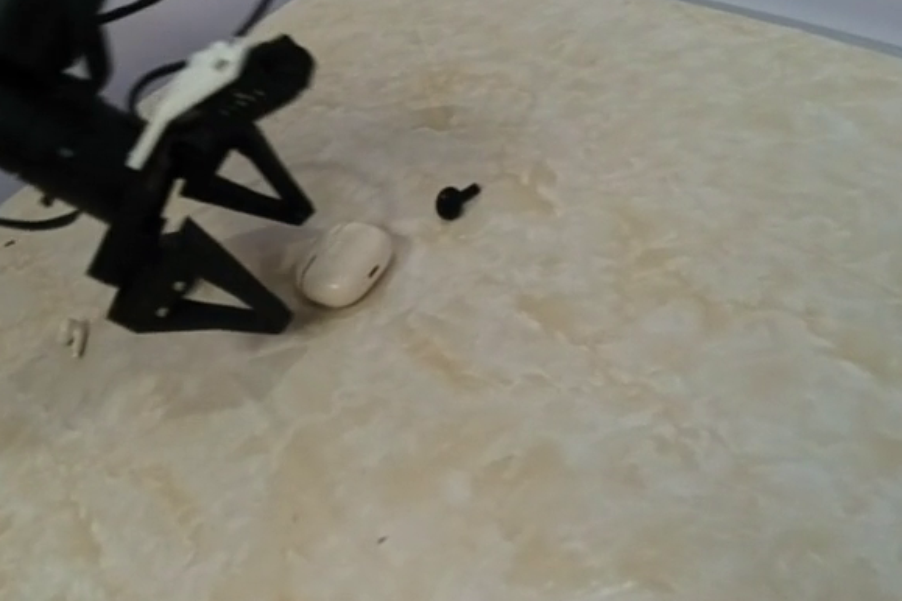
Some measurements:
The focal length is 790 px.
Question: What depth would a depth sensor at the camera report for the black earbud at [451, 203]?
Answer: 44 cm.

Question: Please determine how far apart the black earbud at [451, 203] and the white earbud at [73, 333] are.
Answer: 26 cm.

